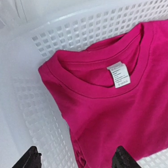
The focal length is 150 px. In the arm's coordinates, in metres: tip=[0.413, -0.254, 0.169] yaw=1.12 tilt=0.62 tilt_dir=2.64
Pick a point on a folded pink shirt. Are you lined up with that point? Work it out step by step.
Folded pink shirt: pixel (127, 100)
Spot straight below the gripper: (74, 127)
Offset right in the image ≈ 0.080 m
Offset up in the image ≈ 0.037 m
Image right, in the arm's axes = (cos(yaw), sin(yaw)) = (cos(1.12), sin(1.12)) = (0.436, 0.900)
Image up, in the arm's axes = (-sin(yaw), cos(yaw)) = (-0.900, 0.436)
Move = offset right × image right + offset up × image up = 0.080 × (0.436, 0.900) + 0.037 × (-0.900, 0.436) = (0.002, 0.088) m
New position = tip + move = (0.413, -0.254) + (0.002, 0.088) = (0.415, -0.166) m
Distance to move = √(0.002² + 0.088²) = 0.088 m
Lined up (within 0.02 m)? 0.088 ≥ 0.02, so no
